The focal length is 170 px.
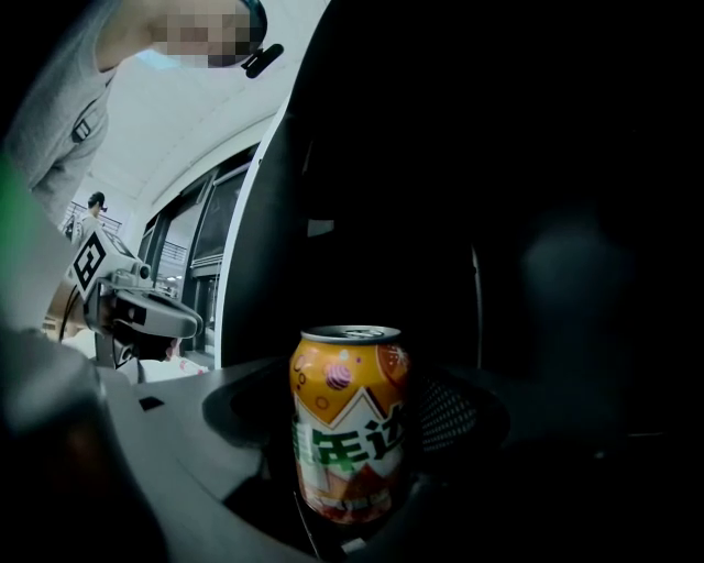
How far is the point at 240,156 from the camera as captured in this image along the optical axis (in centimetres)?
111.2

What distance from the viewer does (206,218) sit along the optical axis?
1.130 meters

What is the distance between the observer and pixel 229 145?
1157mm

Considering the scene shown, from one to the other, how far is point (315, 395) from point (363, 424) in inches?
1.00

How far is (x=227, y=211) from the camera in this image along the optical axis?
1.063 m

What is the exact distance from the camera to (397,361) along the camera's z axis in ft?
0.231

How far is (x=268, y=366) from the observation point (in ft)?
0.220

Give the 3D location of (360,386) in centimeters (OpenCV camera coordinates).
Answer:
(0.3, 4.3, 6.0)

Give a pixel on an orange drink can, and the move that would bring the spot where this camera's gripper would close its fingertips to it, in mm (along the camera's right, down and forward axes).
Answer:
[350,424], offset (6, 11, -48)

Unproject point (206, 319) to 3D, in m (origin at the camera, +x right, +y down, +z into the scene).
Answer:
(-1.033, 0.291, 0.939)

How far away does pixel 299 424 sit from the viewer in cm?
6.2

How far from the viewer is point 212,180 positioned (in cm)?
114.9
